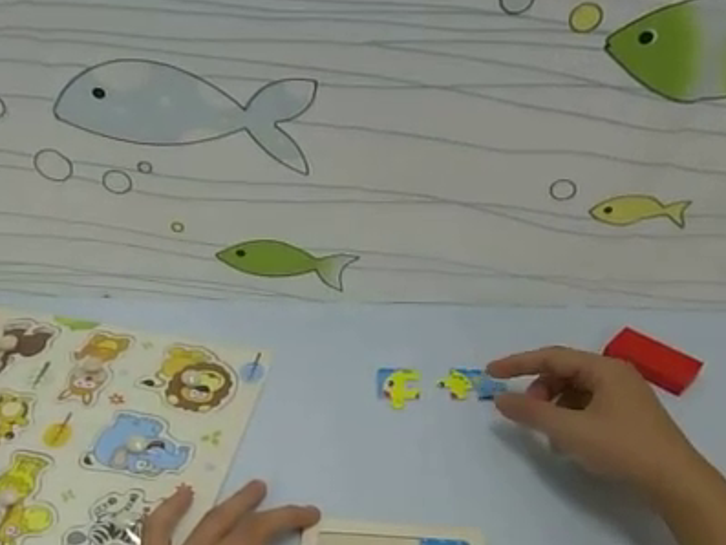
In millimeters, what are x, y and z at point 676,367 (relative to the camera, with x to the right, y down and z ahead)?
(221, 77, 625)

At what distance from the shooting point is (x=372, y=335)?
644mm

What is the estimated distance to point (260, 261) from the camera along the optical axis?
64.3 centimetres

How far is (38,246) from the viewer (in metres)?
0.63

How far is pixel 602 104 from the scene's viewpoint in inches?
22.35

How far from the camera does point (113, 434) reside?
545 millimetres

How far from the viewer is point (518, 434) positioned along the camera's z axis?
0.57m

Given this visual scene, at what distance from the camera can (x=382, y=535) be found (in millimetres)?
500

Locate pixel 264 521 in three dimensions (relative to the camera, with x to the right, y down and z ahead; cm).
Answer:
(-5.6, 15.9, 47.4)

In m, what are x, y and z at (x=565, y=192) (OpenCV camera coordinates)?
(0.136, -0.058, 0.607)

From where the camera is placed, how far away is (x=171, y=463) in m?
0.53

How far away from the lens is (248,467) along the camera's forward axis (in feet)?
1.76

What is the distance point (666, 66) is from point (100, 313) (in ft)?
1.39
